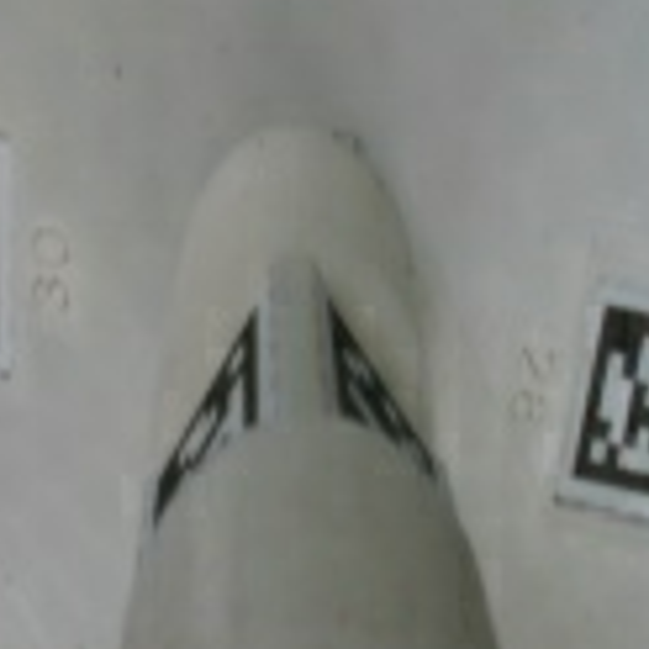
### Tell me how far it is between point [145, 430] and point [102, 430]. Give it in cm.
0.8cm.

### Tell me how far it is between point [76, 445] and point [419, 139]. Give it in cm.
6.9cm.

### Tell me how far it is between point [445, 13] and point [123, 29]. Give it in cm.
5.1cm.

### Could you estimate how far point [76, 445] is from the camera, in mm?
150mm.

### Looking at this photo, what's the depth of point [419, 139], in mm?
139mm.

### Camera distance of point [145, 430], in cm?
15.0cm.

